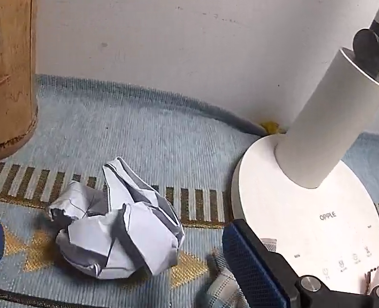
> The crumpled paper ball at [117, 232] or the spot at pixel [6, 113]: which one is farther away from the camera?
the spot at pixel [6, 113]
> ok so the spot at pixel [213, 298] and the spot at pixel [283, 239], which one is further away from the camera in this shot
the spot at pixel [283, 239]
> How far does the camera sit from the spot at pixel [60, 295]?
0.129 m
> Could you estimate how far the spot at pixel [141, 275] is from the camera?
0.153 m
> the depth at the spot at pixel [211, 167]?
0.226 m
> i need the depth for the spot at pixel [65, 112]
0.215 m
